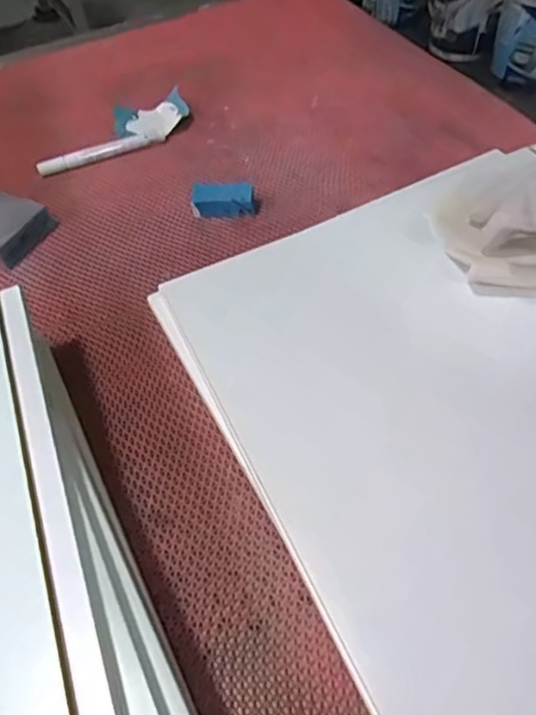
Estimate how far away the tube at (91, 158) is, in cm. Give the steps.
Edges: (37, 172), (155, 138)
Actual span ~ 13.7 cm
Span in pixels = sqrt((155 - 37)**2 + (172 - 138)**2) = 123 px
Focal length ~ 550 px
Depth = focal length * actual span / span in pixels = 550 * 13.7 / 123 = 61.3 cm
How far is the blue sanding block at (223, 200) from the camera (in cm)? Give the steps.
Edges: (190, 202), (256, 199)
Actual span ~ 6.5 cm
Span in pixels = sqrt((256 - 190)**2 + (202 - 199)**2) = 66 px
Depth = focal length * actual span / span in pixels = 550 * 6.5 / 66 = 54.2 cm
